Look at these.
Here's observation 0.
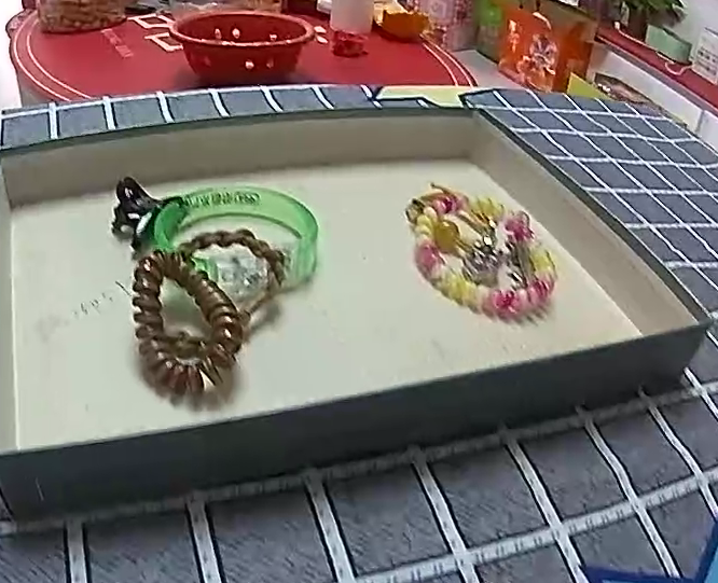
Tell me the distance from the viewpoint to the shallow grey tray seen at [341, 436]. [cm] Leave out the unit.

21.0

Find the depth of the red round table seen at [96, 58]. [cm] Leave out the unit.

90.3

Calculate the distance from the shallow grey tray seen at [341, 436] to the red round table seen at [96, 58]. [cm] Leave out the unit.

88.2

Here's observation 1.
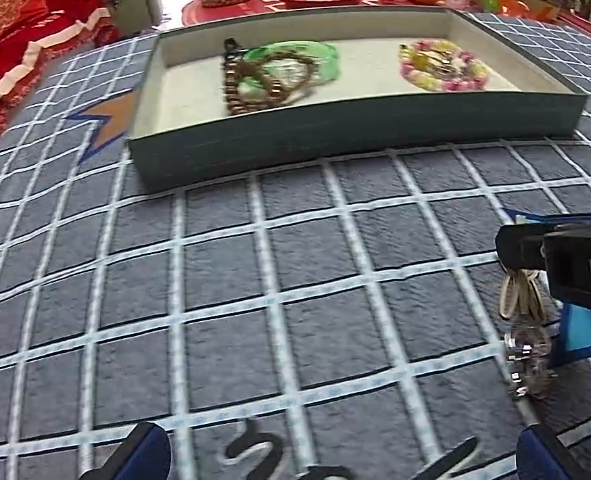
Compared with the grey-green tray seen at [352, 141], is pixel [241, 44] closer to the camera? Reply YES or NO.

NO

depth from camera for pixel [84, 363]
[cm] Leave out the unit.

14.9

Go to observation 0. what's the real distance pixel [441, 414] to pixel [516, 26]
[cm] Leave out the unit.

247.0

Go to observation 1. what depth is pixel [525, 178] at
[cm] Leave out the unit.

21.2

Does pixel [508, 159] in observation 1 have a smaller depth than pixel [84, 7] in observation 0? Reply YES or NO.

YES

